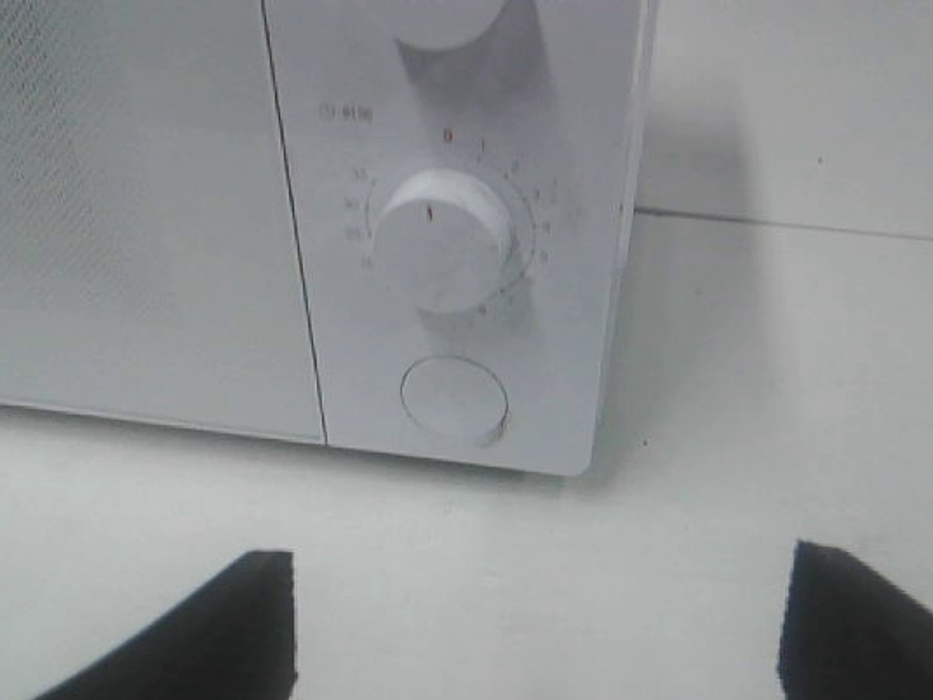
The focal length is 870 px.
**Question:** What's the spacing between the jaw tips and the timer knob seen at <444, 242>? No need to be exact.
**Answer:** approximately 13cm

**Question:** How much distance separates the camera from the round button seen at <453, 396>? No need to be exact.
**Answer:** approximately 28cm

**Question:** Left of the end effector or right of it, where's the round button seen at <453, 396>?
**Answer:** left

